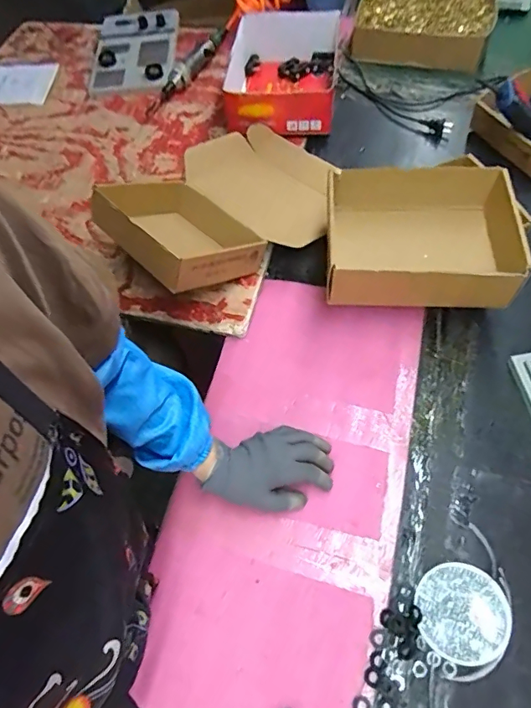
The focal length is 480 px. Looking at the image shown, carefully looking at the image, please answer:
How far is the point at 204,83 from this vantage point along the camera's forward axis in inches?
43.10

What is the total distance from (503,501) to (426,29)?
97.0 centimetres

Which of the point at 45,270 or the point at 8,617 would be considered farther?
the point at 45,270

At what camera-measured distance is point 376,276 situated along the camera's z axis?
620mm

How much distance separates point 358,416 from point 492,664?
31.0 cm

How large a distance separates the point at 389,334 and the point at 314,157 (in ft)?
1.277

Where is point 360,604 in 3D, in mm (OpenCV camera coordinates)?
(108, 286, 533)

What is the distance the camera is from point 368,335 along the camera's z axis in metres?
0.698

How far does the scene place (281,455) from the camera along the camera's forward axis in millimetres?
577

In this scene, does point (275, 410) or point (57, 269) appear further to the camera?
point (275, 410)

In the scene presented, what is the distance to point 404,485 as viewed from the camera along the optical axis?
604 mm

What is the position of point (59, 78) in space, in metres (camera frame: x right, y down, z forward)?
(-0.491, -0.652, 1.160)

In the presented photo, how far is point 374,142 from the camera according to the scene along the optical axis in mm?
962

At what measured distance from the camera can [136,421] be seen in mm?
494

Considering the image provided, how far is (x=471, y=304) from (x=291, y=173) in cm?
43.0

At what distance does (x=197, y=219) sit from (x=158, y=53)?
24.42 inches

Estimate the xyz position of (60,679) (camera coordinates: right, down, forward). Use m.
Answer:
(-0.117, 0.186, 0.262)

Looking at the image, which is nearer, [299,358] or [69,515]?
[69,515]

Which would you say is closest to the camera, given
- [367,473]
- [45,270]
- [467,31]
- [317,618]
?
[45,270]

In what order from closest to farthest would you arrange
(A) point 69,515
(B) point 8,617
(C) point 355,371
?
(B) point 8,617 < (A) point 69,515 < (C) point 355,371

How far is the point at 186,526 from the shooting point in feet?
1.951

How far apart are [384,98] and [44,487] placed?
104.8cm

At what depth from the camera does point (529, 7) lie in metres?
1.177
